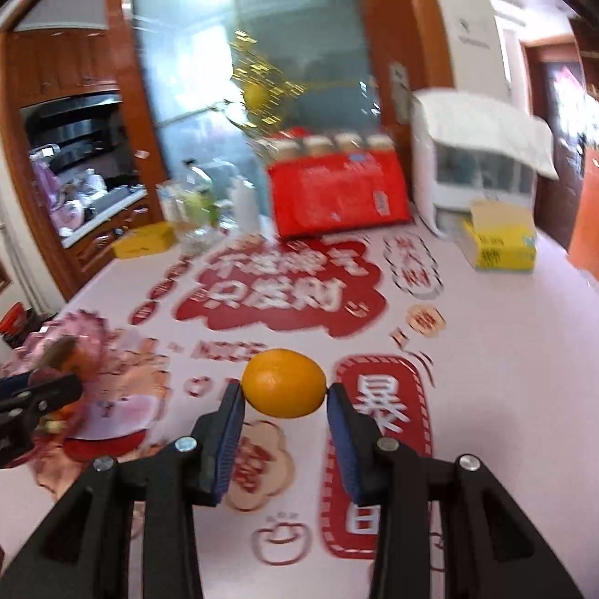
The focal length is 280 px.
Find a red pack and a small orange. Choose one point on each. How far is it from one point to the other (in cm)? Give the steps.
Red pack: pixel (354, 190), depth ≈ 49.9 cm
Small orange: pixel (283, 383), depth ≈ 11.1 cm
Difference in the image plane ≈ 30.5 cm
Depth difference = 49.9 − 11.1 = 38.8 cm
Total distance = √(difference in the image plane² + depth difference²) = √(30.5² + 38.8²) = 49.4 cm
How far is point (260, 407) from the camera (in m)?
0.116
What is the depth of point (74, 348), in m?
0.272
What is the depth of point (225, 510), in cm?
19.3
